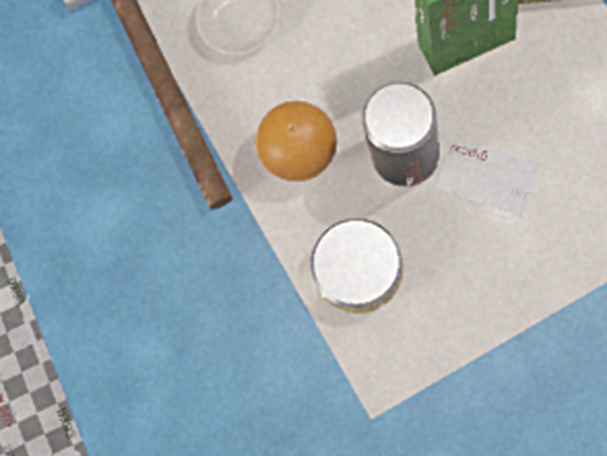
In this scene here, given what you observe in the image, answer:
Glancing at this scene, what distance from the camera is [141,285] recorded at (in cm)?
132.6

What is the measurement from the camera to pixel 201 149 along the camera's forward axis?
4.353ft

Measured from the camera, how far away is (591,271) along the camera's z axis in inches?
50.28

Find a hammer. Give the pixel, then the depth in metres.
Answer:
(153, 60), 1.355 metres

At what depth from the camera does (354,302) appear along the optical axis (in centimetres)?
126.1

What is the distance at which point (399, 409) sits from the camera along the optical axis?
1.27 meters

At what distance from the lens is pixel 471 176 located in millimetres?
1312

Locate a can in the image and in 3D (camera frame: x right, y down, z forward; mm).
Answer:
(401, 133), at (86, -84, 1204)

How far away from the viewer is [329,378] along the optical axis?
1.28 m

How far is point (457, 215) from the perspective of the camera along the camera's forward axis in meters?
1.30
